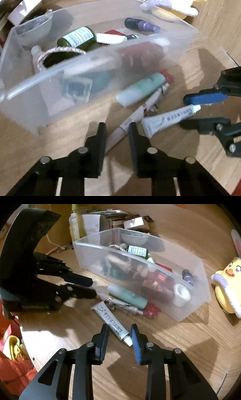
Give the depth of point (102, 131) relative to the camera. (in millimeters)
104 mm.
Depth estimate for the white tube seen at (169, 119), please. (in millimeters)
136 mm.
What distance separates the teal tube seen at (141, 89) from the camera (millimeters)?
153 mm.
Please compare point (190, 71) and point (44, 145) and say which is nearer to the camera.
Point (44, 145).
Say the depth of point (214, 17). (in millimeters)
249 mm.
